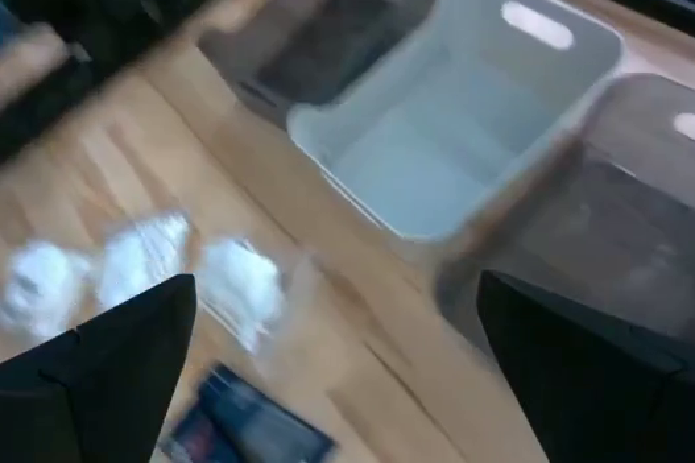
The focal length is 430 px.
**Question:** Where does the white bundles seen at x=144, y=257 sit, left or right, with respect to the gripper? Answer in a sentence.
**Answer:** The side of the gripper that the white bundles seen at x=144, y=257 is on is the left.

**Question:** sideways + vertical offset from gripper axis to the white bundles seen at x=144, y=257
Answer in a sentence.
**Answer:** To center the white bundles seen at x=144, y=257 on the tool axis, the gripper moves 14.8 centimeters to the left and 9.8 centimeters down.

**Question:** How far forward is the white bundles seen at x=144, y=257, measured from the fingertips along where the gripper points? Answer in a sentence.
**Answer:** The gripper's remaining advance to be level with the white bundles seen at x=144, y=257 is 23.1 centimeters.

